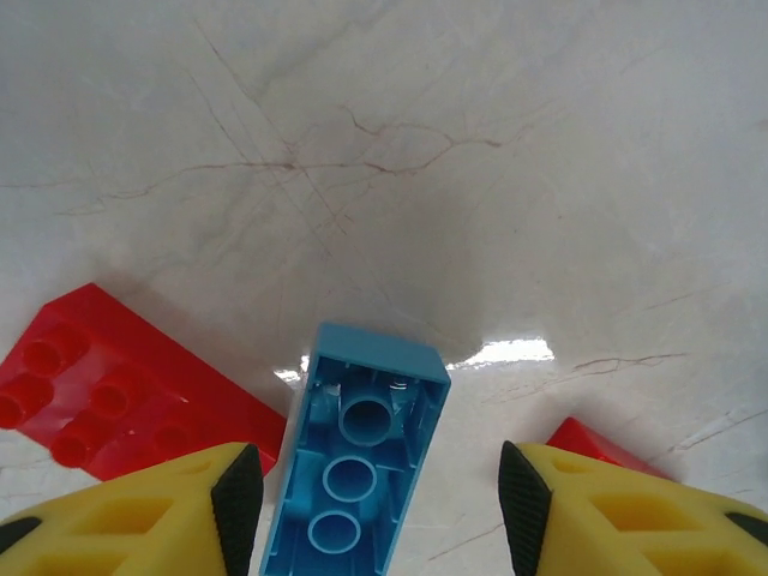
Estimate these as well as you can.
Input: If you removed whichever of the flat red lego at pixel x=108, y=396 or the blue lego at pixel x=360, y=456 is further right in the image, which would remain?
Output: the flat red lego
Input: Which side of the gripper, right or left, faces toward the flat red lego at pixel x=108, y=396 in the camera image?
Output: left
